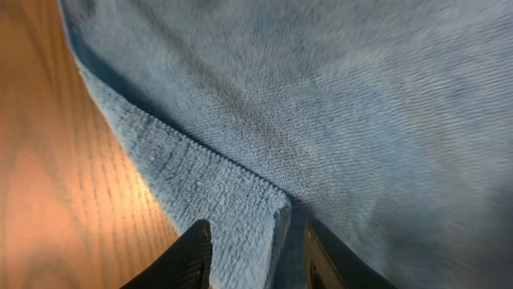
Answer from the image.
sideways move to the cloth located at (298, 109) = right by 1.0 inches
jaw tips to the cloth forward along the gripper's axis = 2.9 inches
